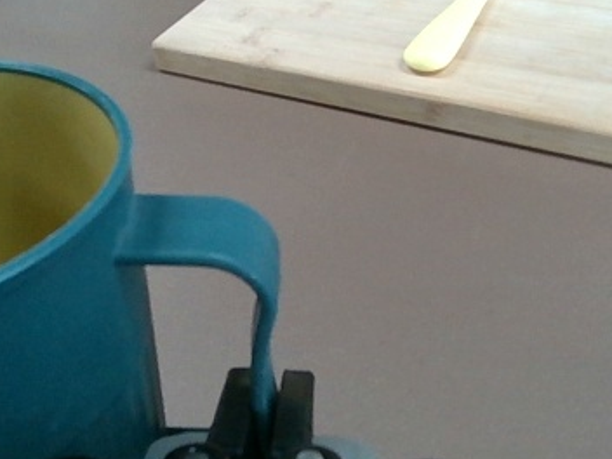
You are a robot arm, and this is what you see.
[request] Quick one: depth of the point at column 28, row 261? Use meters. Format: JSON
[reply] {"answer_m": 0.095}
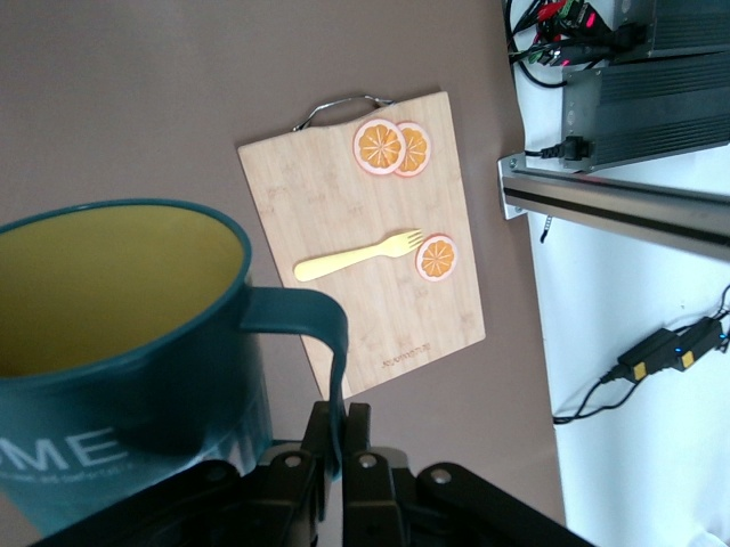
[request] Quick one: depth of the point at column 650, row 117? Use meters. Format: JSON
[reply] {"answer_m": 0.553}
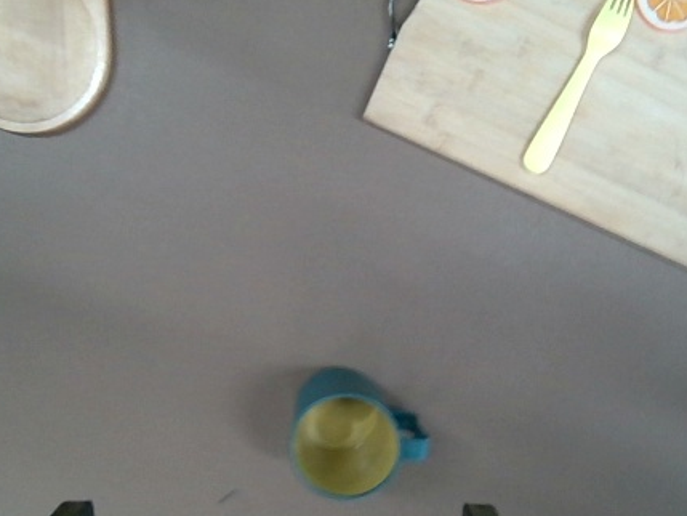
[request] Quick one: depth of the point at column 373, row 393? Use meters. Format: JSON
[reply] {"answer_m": 0.506}
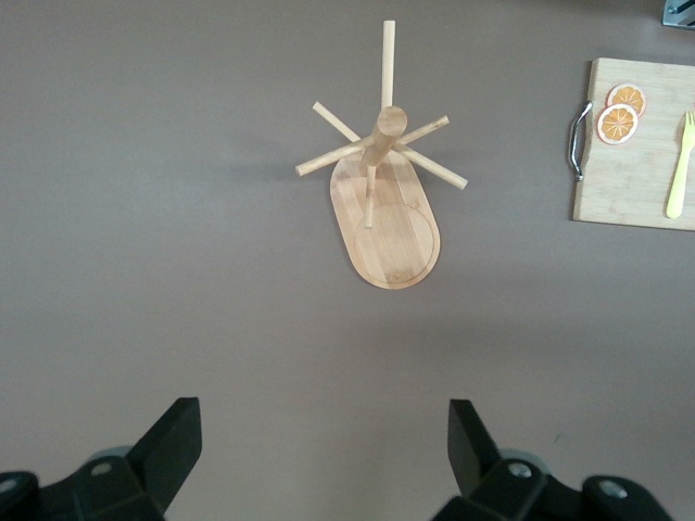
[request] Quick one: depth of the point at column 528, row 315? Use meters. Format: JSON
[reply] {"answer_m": 0.656}
